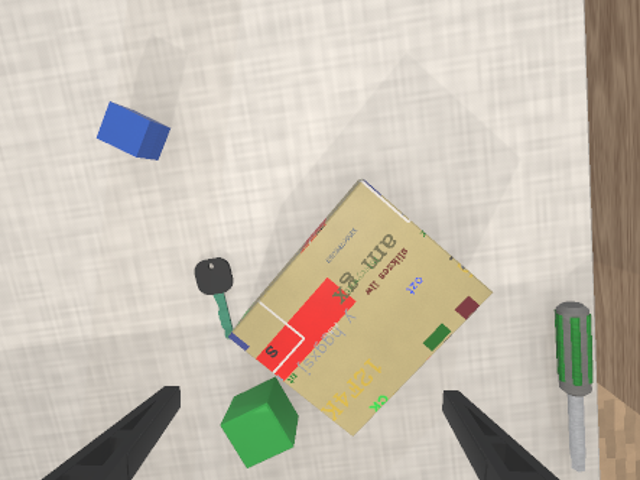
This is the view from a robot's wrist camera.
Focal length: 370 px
Prompt: From this vantage point, how far off is the key at (217,286)?
Response: Roughly 25.2 centimetres.

Prompt: From this vantage point, how far off is the box at (359,308)?
Response: Roughly 20.5 centimetres.

Prompt: From this vantage point, how far off is point (104,223)?
Response: Roughly 25.2 centimetres.

Prompt: From this vantage point, how far off is point (23,336)?
Response: Roughly 26.7 centimetres.

Prompt: From this vantage point, how far off is the block at (133,132)?
Response: Roughly 21.6 centimetres.

Prompt: From this vantage point, how far off is the screwdriver at (575,370)?
Response: Roughly 23.3 centimetres.

Prompt: Tell me how far it is between the screwdriver at (575,370) and the cube at (260,422).
Response: Roughly 20.3 centimetres.

